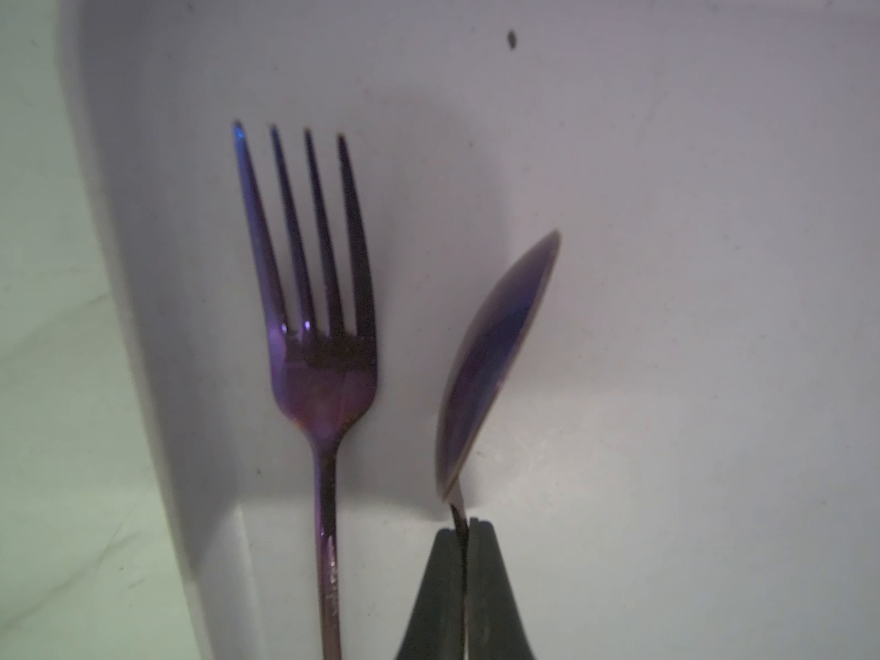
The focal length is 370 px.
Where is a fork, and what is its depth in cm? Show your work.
Position in the image: (323, 365)
Endpoints: (274, 392), (376, 376)
Size in pixels = √((376 - 274)² + (392 - 376)²) = 103 px
True size ≈ 2.3 cm
Distance = focal length × true size / size in pixels = 370 × 2.3 / 103 = 8.3 cm
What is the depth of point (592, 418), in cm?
10.1
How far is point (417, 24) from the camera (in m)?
0.072
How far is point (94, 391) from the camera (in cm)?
8.3
